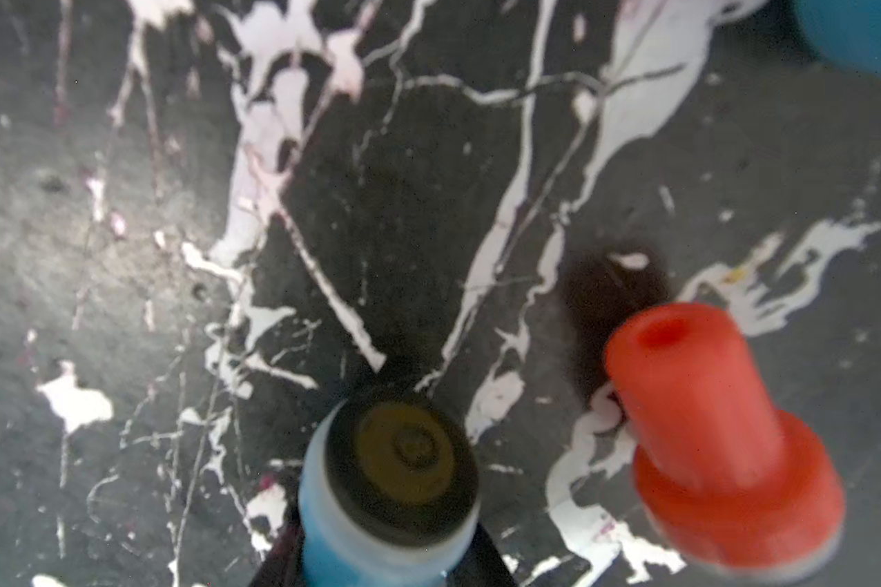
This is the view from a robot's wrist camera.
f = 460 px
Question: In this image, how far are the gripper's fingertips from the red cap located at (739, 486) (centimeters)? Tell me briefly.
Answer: The distance from the fingertips to the red cap located at (739, 486) is 6.2cm.

